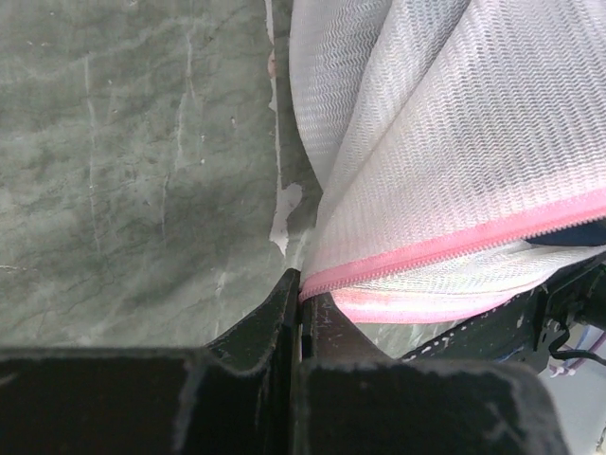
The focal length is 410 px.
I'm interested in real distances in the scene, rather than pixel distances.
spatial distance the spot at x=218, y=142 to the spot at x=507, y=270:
14 centimeters
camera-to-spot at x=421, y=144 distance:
11 centimeters
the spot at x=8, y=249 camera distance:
13 centimeters
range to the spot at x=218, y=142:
16 centimeters
